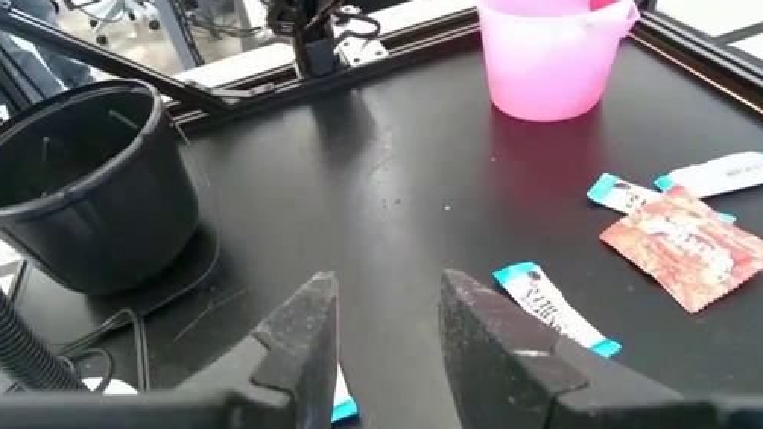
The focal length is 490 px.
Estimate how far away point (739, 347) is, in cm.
30.5
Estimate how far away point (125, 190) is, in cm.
37.5
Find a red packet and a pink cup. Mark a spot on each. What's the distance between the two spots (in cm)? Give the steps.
Red packet: pixel (693, 251), depth ≈ 34.6 cm
Pink cup: pixel (550, 41), depth ≈ 43.0 cm
Difference in the image plane ≈ 19.0 cm
Depth difference = 43.0 − 34.6 = 8.4 cm
Distance = √(difference in the image plane² + depth difference²) = √(19.0² + 8.4²) = 20.8 cm
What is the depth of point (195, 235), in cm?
48.8
